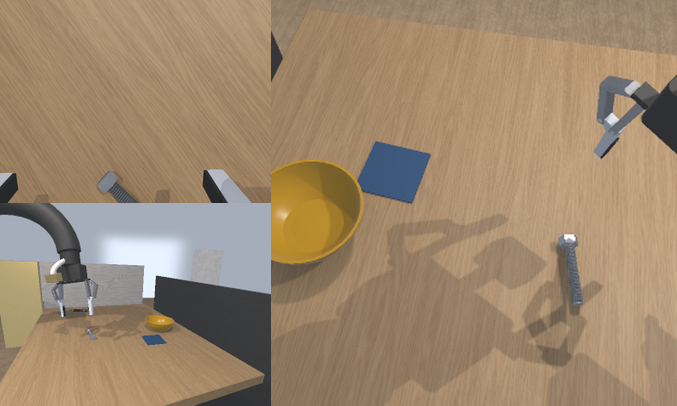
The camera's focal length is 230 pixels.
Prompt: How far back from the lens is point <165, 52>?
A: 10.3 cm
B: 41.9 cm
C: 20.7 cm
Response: C

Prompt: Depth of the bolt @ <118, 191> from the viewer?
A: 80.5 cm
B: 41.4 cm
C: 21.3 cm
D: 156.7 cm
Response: C

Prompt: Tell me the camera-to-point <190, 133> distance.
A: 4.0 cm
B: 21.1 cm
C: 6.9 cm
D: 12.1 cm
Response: B

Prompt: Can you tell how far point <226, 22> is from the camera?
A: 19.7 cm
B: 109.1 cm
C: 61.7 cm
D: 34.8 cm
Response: A

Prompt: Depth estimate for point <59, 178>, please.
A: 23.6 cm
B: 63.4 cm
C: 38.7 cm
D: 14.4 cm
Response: A

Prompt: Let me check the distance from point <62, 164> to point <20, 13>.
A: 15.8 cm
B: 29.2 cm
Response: A

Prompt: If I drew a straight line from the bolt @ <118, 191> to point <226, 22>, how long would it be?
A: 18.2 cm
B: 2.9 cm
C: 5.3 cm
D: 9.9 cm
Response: A

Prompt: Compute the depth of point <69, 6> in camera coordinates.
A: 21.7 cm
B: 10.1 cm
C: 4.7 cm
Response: A

